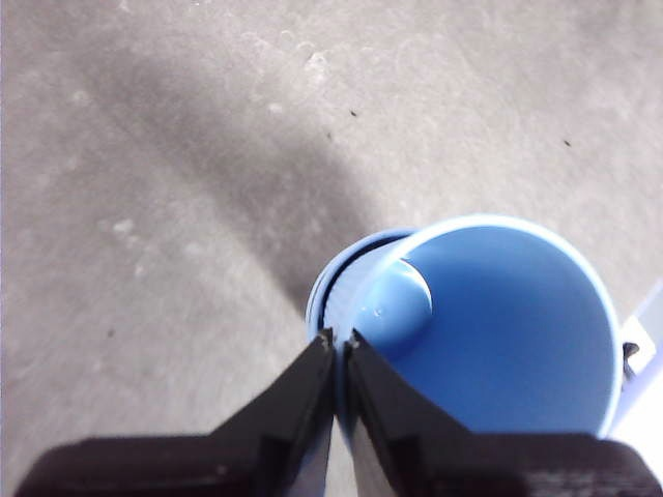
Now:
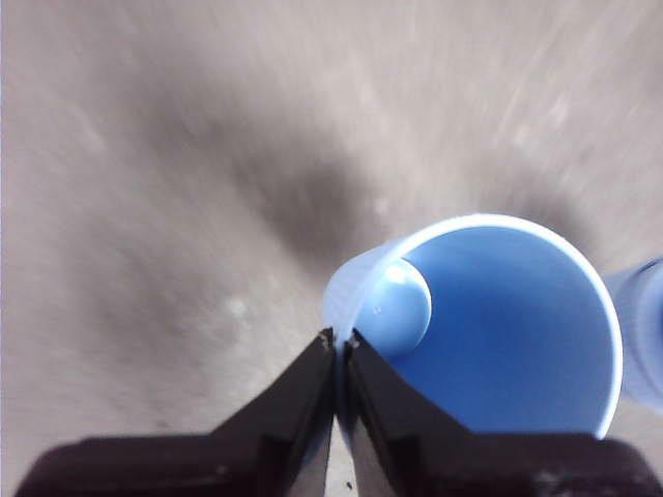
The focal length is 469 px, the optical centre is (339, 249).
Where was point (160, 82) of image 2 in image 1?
out of view
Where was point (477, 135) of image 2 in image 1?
[224, 118]
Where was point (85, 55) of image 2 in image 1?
out of view
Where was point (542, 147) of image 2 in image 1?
[302, 116]
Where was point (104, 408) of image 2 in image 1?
out of view
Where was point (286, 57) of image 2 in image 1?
out of view
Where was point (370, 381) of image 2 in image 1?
on the gripper
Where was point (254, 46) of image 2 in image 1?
out of view
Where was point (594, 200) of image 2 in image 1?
[368, 164]
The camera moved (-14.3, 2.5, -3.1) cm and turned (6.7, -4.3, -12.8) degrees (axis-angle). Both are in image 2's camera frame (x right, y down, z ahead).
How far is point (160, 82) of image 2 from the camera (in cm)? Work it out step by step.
In image 1: out of view, so can't triangulate
Estimated depth ≈ 34.4 cm
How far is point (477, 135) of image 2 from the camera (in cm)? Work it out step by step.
In image 1: (224, 118)
Lens distortion: small
Corrected for the turn = (224, 118) rotated by (-6.7, 4.3, 12.8) degrees = (288, 159)
Parallax in x = 288 − 477 = -189 px
Pixels from centre = 288 − 339 = -51 px
Depth = (focal length × move right − pixels from centre × move ahead) ÷ parallax = (469 × (-14.3) − (-51) × (-3.1)) ÷ (-189) = (-6706.7 − 158.1) ÷ (-189) = -6864.8 ÷ (-189) = 36.3 cm
